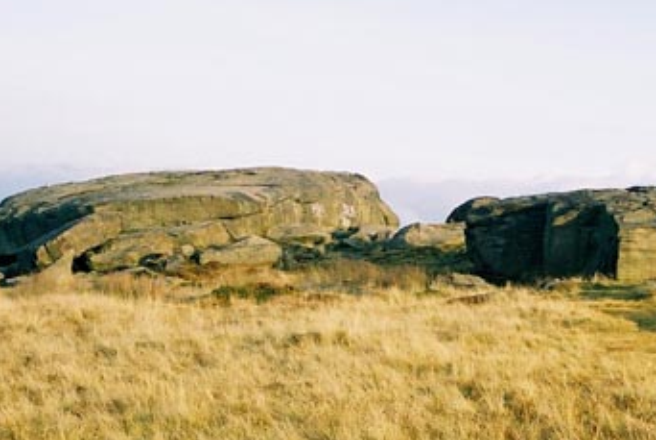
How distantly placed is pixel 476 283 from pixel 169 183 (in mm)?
22549

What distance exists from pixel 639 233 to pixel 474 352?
52.9ft

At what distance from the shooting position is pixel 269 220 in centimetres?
4331

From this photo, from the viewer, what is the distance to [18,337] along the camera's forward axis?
62.9ft

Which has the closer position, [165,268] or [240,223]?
[165,268]

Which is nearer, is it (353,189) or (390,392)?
(390,392)

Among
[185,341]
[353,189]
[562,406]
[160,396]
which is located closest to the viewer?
[562,406]

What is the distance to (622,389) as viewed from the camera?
10.9 metres

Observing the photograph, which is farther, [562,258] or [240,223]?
[240,223]

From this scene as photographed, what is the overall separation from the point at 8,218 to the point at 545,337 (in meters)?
35.7

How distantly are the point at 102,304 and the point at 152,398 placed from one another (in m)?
12.3

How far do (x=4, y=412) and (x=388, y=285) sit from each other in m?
20.1

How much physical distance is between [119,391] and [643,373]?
24.8ft

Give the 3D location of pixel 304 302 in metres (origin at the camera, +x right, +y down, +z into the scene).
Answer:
(-0.63, 2.31, 24.34)

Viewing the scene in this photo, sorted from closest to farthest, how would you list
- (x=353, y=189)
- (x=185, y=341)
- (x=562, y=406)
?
(x=562, y=406), (x=185, y=341), (x=353, y=189)

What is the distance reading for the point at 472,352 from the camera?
1446 cm

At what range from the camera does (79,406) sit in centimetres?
1227

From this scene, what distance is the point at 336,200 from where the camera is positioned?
48.6 metres

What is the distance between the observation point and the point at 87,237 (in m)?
38.9

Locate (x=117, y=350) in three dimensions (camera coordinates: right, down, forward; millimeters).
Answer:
(-3907, 2448, 16866)

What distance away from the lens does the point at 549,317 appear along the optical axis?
62.9 feet

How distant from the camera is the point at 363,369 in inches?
519

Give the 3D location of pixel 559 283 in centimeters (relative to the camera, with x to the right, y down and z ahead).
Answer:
(758, 210, 2733)
